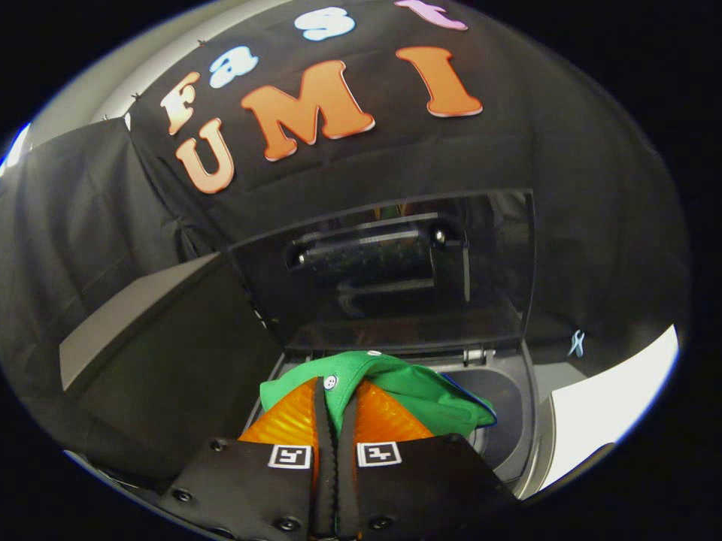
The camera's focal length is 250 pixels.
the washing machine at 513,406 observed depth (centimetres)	22
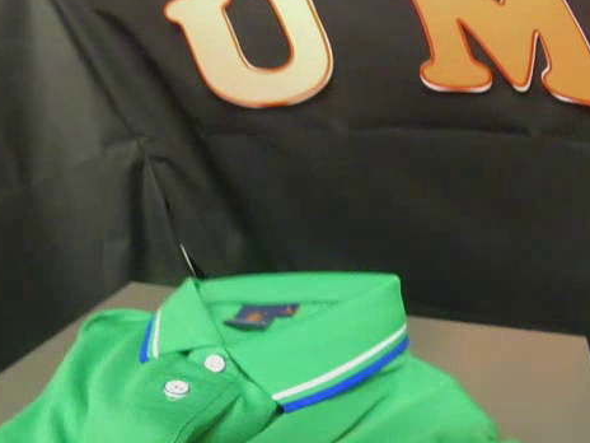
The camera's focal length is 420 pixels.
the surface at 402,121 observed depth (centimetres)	74
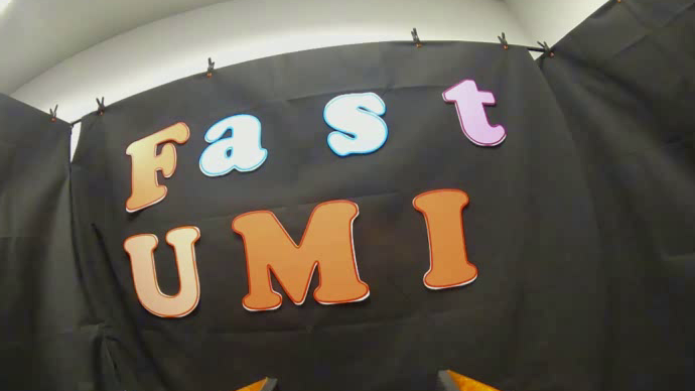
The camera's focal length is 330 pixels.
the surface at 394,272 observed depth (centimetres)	90
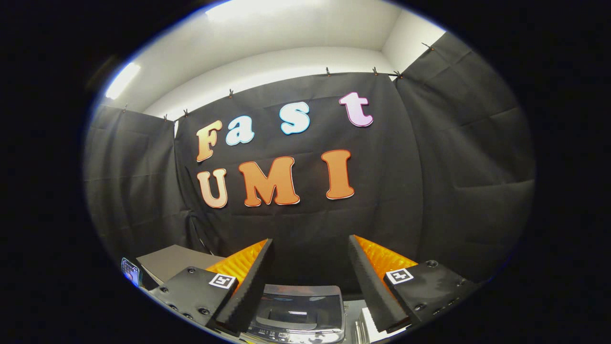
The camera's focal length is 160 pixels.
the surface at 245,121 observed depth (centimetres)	102
